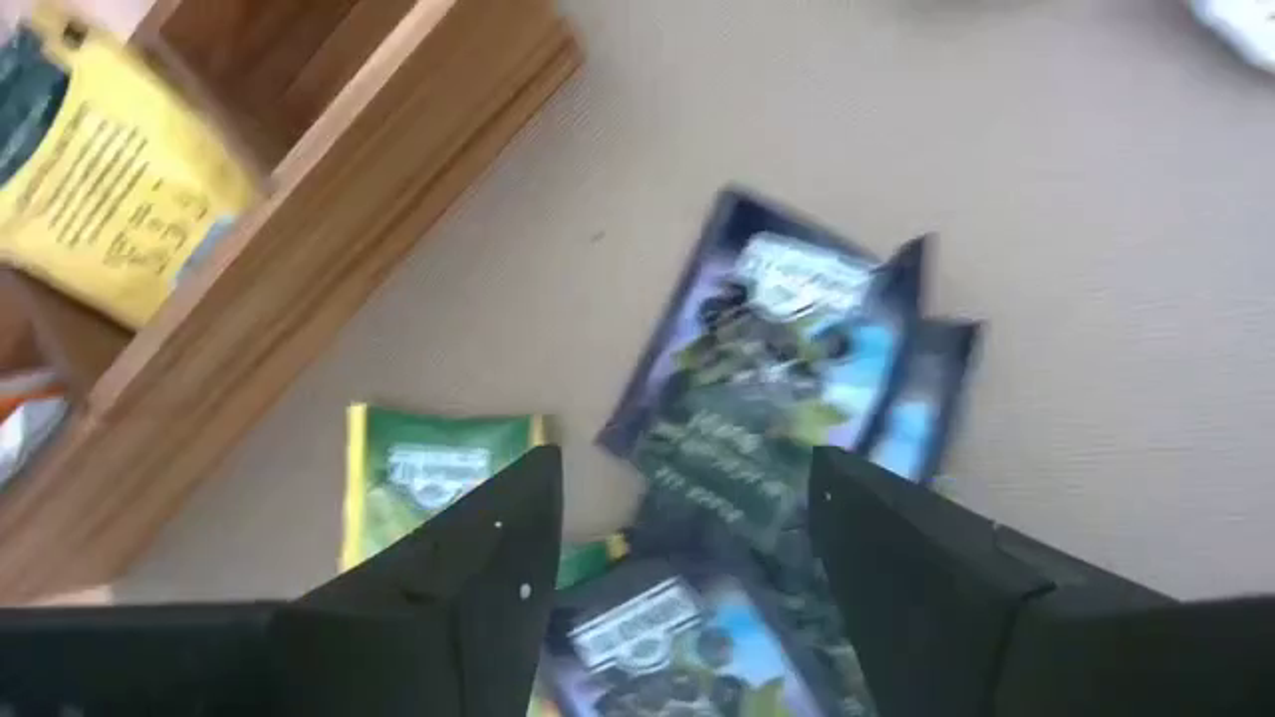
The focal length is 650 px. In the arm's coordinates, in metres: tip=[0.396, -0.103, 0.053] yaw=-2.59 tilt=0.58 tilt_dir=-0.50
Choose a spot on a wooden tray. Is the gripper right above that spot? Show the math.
Wooden tray: pixel (471, 60)
Spot straight below the gripper: (736, 467)
Gap right in the picture ≈ -0.061 m
Gap up in the picture ≈ 0.101 m
Picture right, in the arm's axes = (cos(yaw), sin(yaw)) = (cos(-2.59), sin(-2.59)) = (-0.852, -0.524)
Picture up, in the arm's axes = (-sin(yaw), cos(yaw)) = (0.524, -0.852)
Move = gap right × picture right + gap up × picture up = -0.061 × (-0.852, -0.524) + 0.101 × (0.524, -0.852) = (0.105, -0.054) m
New position = tip + move = (0.396, -0.103) + (0.105, -0.054) = (0.501, -0.157) m
Length of the move = √(0.105² + (-0.054)²) = 0.118 m
Lined up (within 0.02 m)? 0.118 ≥ 0.02, so no
